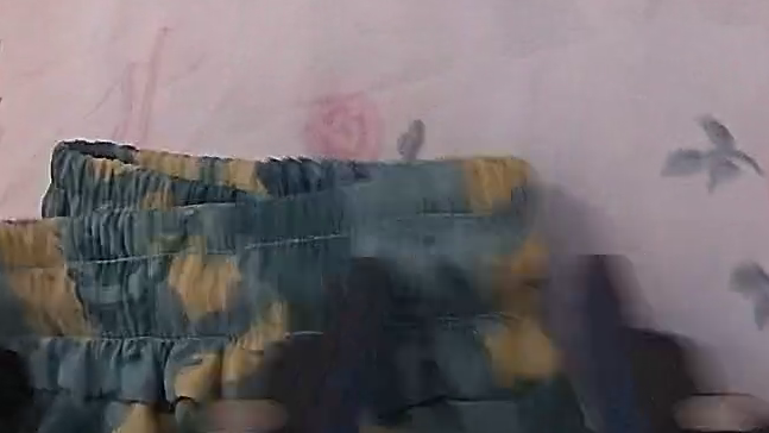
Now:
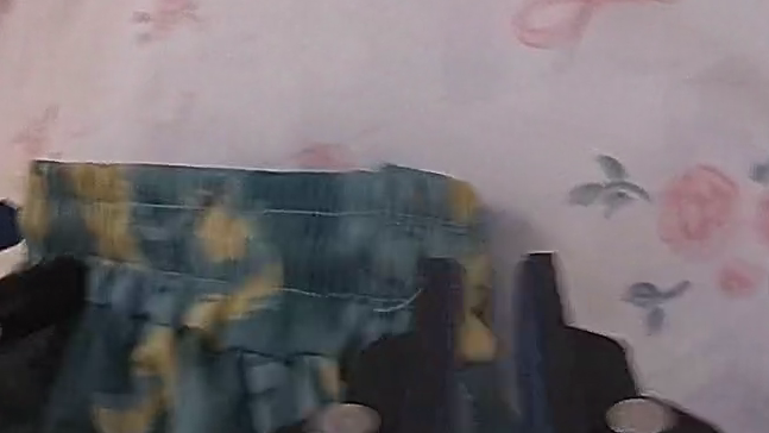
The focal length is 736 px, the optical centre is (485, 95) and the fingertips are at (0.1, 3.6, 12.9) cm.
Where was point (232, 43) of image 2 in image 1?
out of view
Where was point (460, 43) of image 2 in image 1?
out of view
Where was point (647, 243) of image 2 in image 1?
[757, 221]
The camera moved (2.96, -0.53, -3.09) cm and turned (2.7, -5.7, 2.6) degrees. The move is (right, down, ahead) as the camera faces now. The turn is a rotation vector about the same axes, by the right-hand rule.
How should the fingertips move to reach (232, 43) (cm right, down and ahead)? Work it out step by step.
Match in image 1: out of view, so can't triangulate
Depth ≈ 23.7 cm
Right of the camera ≈ -8.5 cm
Down from the camera ≈ -1.8 cm
From the fingertips = (right, down, depth) - fingertips = (-8.5, -1.8, 23.7) - (0.1, 3.6, 12.9) = (-8.6, -5.4, 10.8) cm
Between the fingers? no
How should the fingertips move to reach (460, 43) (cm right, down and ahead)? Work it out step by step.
Match in image 1: out of view, so can't triangulate
Depth ≈ 19.1 cm
Right of the camera = (x - centre x) · depth / focal length = (460 - 485) · 19.1 / 736 = -0.6 cm
Down from the camera = (y - centre y) · depth / focal length = (43 - 95) · 19.1 / 736 = -1.3 cm
From the fingertips = (right, down, depth) - fingertips = (-0.6, -1.3, 19.1) - (0.1, 3.6, 12.9) = (-0.7, -4.9, 6.2) cm
Between the fingers? no
